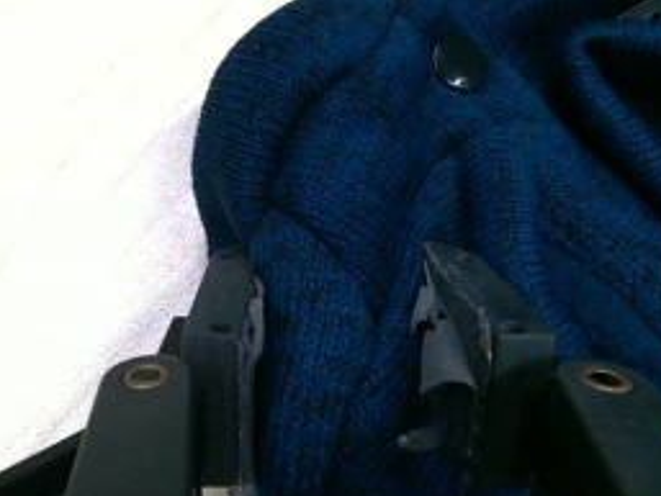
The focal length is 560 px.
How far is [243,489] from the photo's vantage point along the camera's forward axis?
76 millimetres

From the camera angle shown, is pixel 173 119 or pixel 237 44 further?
pixel 173 119

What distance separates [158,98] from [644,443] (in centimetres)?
11.8

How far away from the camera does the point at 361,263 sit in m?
0.087

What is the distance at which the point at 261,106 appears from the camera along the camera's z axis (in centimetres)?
9.3

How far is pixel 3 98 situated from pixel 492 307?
120 mm

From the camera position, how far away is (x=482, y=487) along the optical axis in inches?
2.96

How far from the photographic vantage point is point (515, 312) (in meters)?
0.073

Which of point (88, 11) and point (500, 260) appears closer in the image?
point (500, 260)

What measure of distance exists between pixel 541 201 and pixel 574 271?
1.3 cm

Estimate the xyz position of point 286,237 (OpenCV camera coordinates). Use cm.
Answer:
(-0.7, -0.2, 8.7)

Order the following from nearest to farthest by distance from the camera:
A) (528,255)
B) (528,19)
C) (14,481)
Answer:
(14,481) < (528,255) < (528,19)

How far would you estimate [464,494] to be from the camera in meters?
0.075

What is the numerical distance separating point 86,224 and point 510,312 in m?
0.089

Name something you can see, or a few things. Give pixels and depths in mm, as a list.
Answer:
- dark snap button (453,62): 105 mm
- blue knit (574,212): 97 mm

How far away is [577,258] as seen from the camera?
3.71 inches

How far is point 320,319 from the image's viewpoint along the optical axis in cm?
8.2

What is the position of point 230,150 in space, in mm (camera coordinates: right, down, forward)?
(-17, -16, 94)
